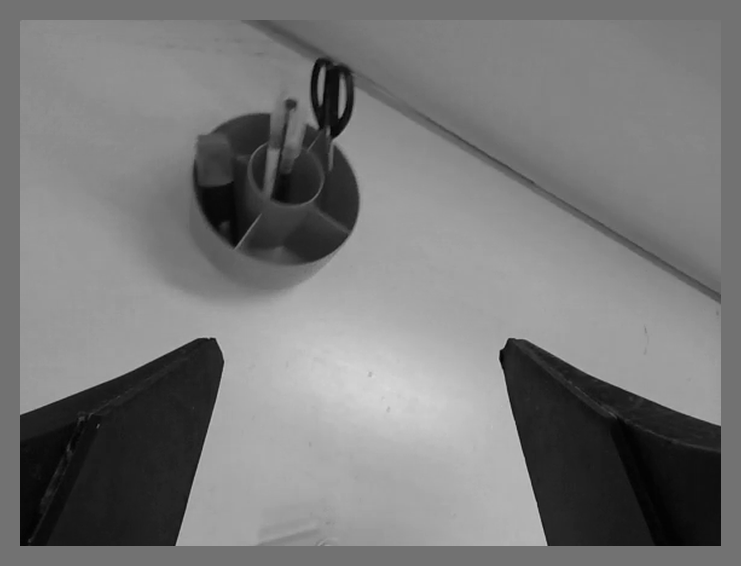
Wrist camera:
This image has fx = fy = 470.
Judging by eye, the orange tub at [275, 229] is 0.43 m from the camera.
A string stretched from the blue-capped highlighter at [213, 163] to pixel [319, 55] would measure 0.30 m.
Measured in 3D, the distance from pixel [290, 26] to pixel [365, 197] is 0.24 m.
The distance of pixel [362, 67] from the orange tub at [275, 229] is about 0.31 m.
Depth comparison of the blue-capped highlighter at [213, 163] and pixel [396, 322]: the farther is pixel [396, 322].
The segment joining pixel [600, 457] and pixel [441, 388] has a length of 0.45 m.
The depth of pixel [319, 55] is 0.61 m.
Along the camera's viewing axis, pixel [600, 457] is 0.08 m out.
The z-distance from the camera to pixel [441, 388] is 0.52 m.
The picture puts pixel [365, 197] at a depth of 0.56 m.
